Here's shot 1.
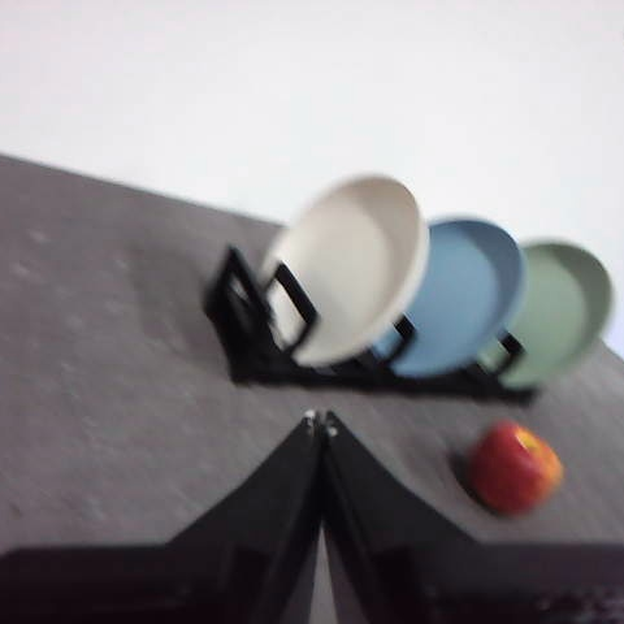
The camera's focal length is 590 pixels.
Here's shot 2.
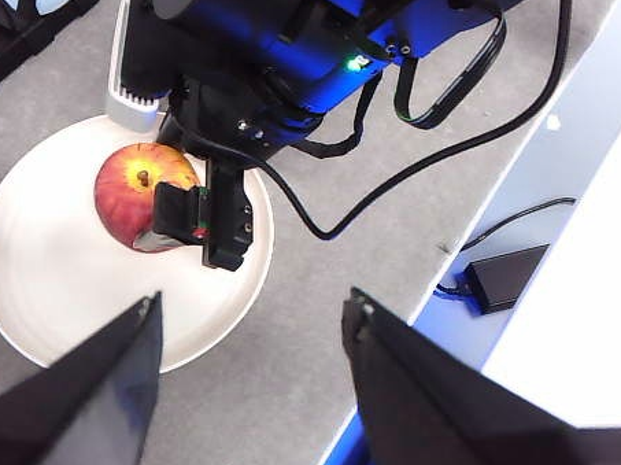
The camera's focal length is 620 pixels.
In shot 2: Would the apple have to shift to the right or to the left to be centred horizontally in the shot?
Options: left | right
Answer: right
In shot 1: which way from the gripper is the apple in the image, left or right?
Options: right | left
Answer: right
